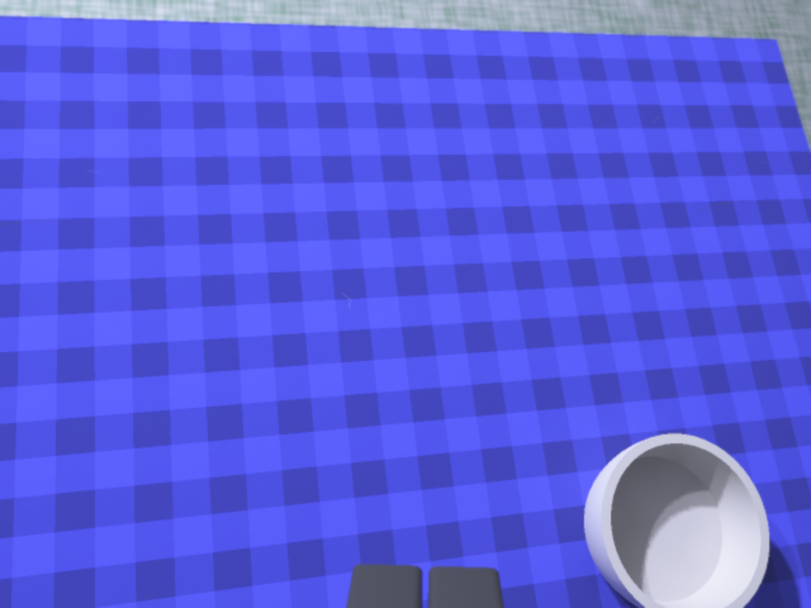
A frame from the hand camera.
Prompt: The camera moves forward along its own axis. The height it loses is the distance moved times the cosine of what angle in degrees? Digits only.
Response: 21

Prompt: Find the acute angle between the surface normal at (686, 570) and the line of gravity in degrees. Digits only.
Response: 0

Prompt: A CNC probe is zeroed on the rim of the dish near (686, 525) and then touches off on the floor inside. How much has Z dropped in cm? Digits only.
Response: 1.6

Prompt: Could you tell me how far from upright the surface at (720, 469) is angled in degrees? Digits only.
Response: 6

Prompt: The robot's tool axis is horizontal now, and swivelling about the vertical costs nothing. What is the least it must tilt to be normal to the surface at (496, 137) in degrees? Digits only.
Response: 90

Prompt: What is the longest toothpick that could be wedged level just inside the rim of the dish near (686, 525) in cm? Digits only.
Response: 5.1

